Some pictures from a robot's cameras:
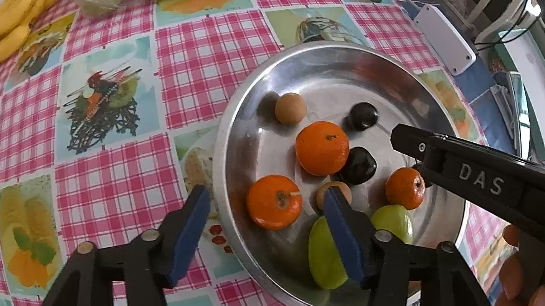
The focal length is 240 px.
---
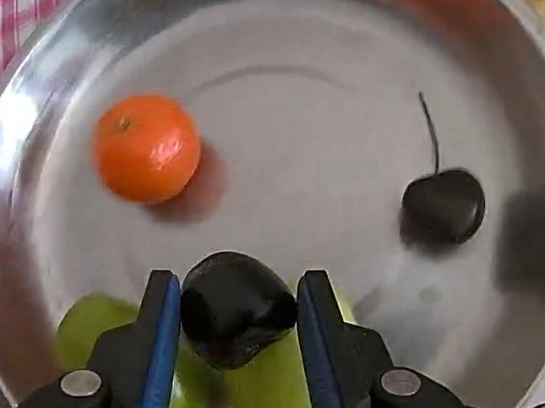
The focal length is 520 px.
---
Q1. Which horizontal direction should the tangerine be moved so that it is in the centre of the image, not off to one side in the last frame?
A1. right

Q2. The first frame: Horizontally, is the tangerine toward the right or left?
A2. right

